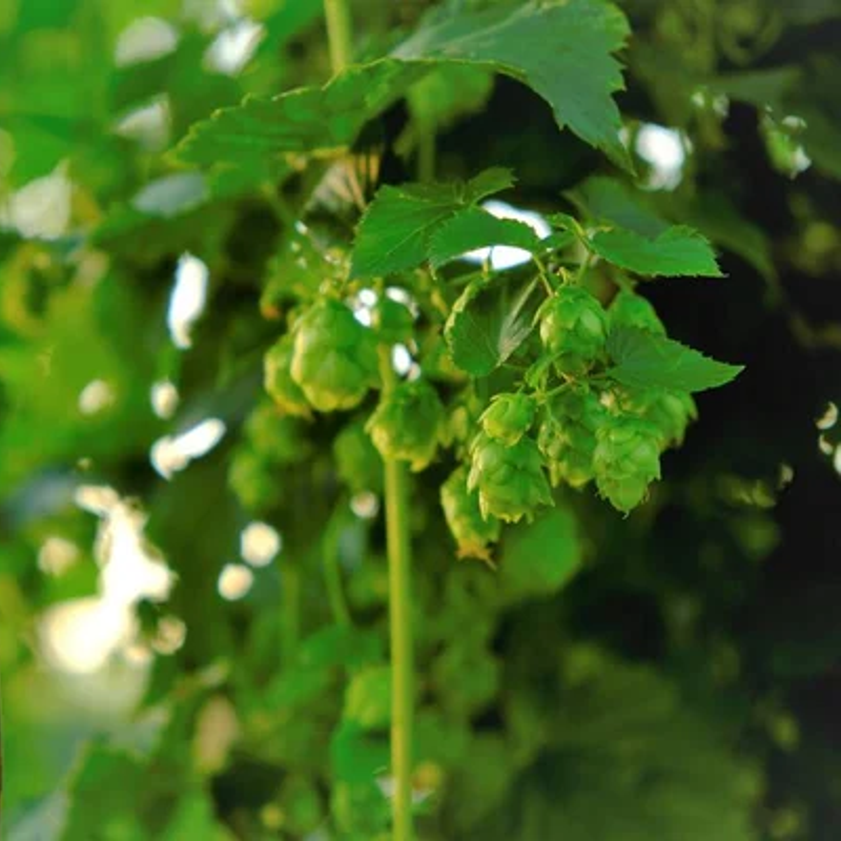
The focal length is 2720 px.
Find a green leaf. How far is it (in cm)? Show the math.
Position in the image: (297, 118)
Edge pixels: (179, 158), (425, 70)
Apparent size = √((425 - 179)² + (158 - 70)²) = 261 px
True size ≈ 5.9 cm
Distance = focal length · true size / apparent size = 2720 · 5.9 / 261 = 61.5 cm
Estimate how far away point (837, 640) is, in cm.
75.9
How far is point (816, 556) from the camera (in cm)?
77.0
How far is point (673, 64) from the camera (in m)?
0.728
